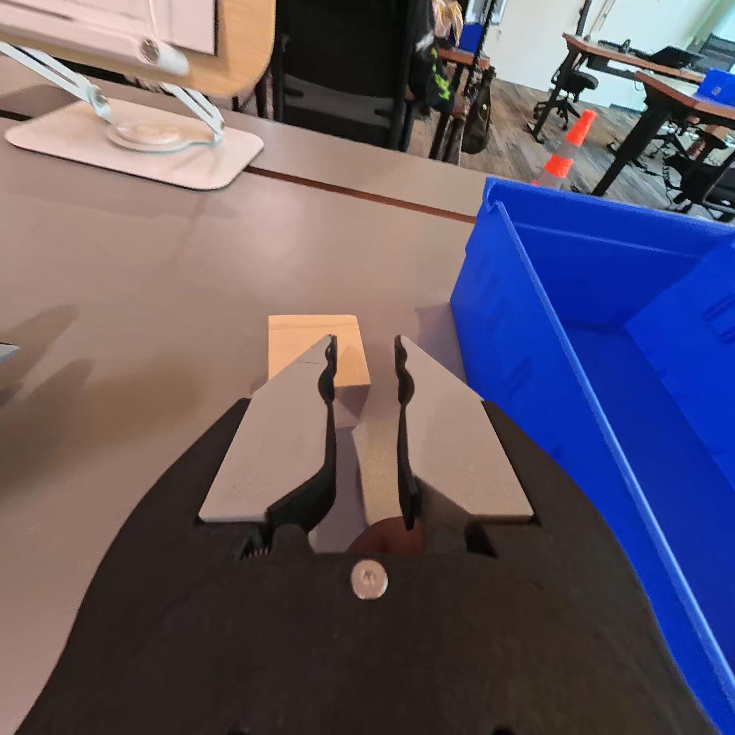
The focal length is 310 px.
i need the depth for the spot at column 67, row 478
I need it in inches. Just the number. 6.1
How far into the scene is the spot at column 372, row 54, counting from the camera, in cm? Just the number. 86.5
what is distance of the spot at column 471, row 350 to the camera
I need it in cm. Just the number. 22.9
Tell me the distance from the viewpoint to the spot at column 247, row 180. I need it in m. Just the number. 0.356
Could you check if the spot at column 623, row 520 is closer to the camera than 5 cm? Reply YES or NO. NO
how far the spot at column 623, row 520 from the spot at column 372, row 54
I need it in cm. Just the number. 120.5
